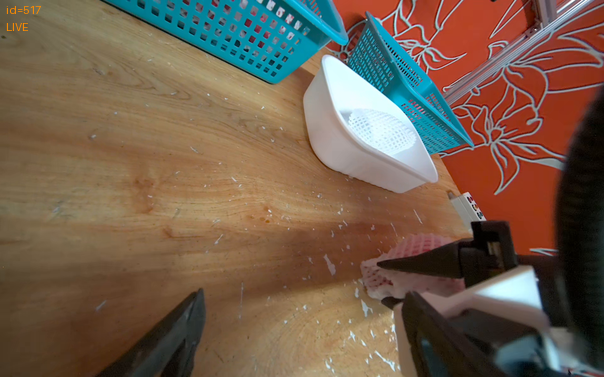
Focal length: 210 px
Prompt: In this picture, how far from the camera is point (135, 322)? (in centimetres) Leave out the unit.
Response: 11.1

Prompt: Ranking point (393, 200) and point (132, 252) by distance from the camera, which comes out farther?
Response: point (393, 200)

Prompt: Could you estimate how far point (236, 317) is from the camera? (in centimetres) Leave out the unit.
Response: 14.0

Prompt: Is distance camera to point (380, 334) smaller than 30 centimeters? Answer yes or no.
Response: Yes.

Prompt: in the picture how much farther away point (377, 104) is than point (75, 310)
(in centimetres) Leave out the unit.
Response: 28.8

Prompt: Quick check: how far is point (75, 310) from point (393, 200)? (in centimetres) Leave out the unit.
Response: 36.4

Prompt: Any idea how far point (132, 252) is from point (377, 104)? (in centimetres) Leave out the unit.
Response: 39.3

